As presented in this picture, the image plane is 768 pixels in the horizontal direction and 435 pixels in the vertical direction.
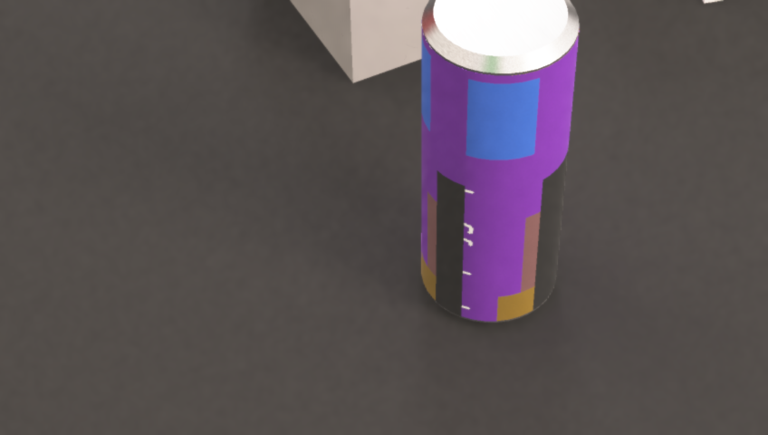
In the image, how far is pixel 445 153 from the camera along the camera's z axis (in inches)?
22.50

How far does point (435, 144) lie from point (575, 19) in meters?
0.07

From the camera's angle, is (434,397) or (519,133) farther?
(434,397)

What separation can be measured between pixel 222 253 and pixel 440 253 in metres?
0.10

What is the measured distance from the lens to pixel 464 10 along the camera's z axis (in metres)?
0.55

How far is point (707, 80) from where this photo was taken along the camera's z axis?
72.6cm

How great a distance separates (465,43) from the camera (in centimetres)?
54.0

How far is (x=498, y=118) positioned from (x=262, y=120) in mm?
187

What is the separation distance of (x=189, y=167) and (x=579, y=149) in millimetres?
165

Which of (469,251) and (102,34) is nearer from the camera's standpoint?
(469,251)

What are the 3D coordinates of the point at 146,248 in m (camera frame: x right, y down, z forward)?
(-0.096, 0.013, 0.661)

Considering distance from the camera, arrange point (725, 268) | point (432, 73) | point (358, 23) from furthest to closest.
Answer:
point (358, 23)
point (725, 268)
point (432, 73)

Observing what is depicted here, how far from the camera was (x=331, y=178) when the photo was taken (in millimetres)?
687

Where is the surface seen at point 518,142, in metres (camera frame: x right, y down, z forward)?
(0.046, -0.025, 0.558)

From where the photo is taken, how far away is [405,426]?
59.8cm

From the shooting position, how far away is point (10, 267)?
2.148ft

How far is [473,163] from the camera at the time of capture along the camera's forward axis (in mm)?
567
